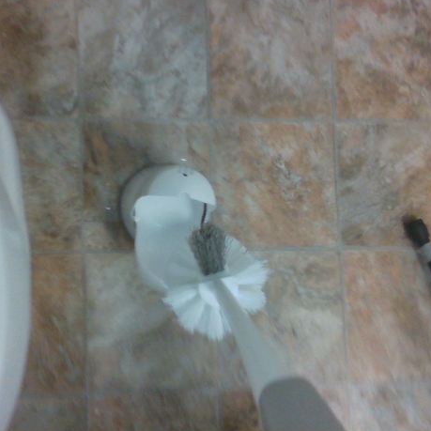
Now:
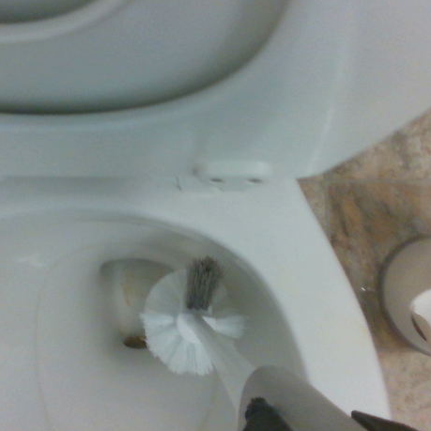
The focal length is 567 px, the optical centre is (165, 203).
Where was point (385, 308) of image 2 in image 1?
[122, 220]
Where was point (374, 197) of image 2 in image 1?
[117, 132]
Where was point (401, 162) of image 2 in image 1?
[139, 105]
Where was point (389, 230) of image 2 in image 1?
[128, 159]
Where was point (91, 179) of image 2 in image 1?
out of view
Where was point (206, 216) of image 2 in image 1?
out of view
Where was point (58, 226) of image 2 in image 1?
out of view
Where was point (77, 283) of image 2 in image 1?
out of view
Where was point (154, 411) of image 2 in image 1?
out of view
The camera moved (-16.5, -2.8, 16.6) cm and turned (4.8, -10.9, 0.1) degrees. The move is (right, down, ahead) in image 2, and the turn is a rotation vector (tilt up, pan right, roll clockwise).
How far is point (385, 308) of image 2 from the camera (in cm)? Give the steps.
In image 1: (122, 220)
Lens distortion: small
Corrected for the turn = (122, 220) rotated by (-4.8, 10.9, -0.1) degrees = (230, 268)
Parallax in x = 230 - 385 = -155 px
Pixels from centre = 230 - 165 = 65 px
Depth = (focal length · move right - pixels from centre · move ahead) / parallax = (567 · (-16.5) - 65 · 16.6) / (-155) = (-9355.5 - 1079) / (-155) = -10434.5 / (-155) = 67.3 cm
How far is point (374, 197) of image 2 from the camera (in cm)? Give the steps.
In image 1: (117, 132)
Lens distortion: small
Corrected for the turn = (117, 132) rotated by (-4.8, 10.9, -0.1) degrees = (225, 180)
Parallax in x = 225 - 374 = -149 px
Pixels from centre = 225 - 165 = 60 px
Depth = (focal length · move right - pixels from centre · move ahead) / parallax = (567 · (-16.5) - 60 · 16.6) / (-149) = (-9355.5 - 996) / (-149) = -10351.5 / (-149) = 69.5 cm
